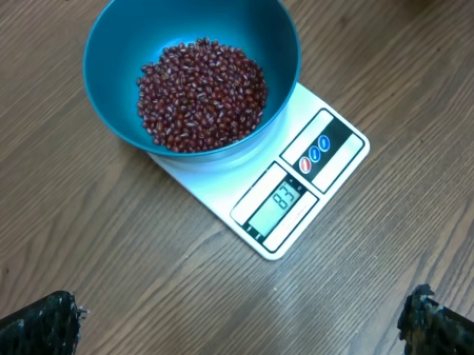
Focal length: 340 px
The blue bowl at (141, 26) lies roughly 0.289 meters from the fingertips.
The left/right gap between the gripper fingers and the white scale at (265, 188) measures 0.019 meters right.
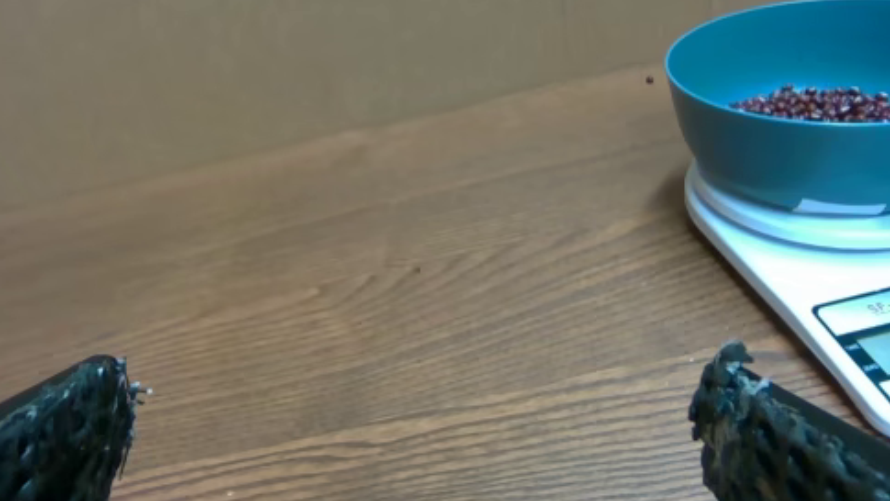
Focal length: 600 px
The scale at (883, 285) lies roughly 0.280 meters from the fingertips.
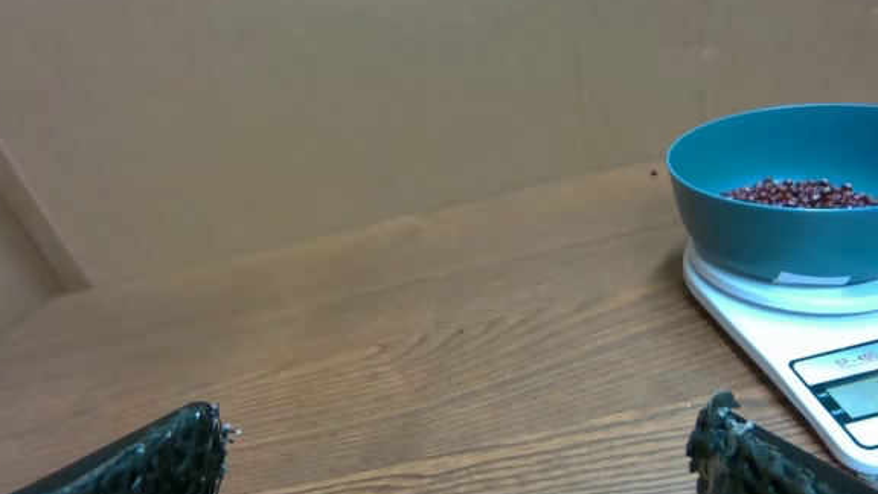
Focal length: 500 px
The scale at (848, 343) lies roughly 0.280 meters from the fingertips.
